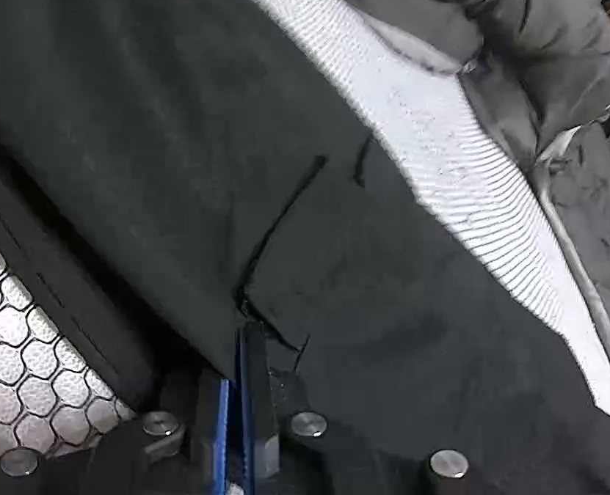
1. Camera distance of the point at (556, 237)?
66.7 centimeters.
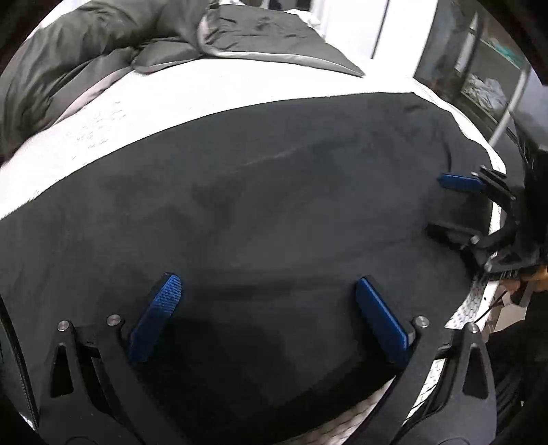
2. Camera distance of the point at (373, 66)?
61.3 centimeters.
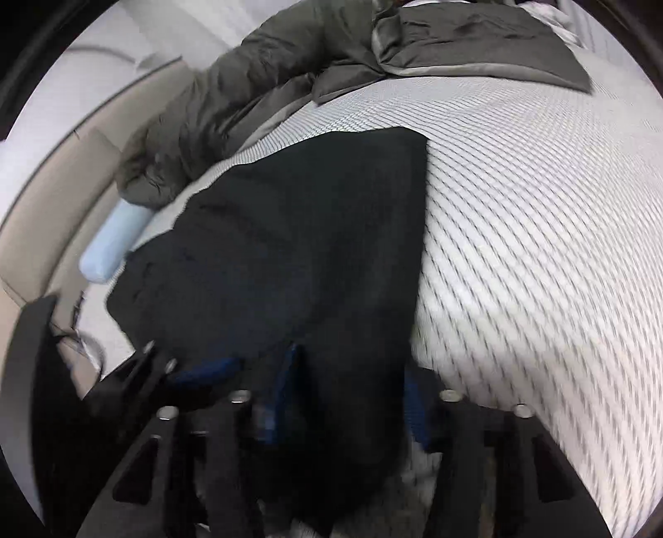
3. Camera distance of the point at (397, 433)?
9.1 centimeters.
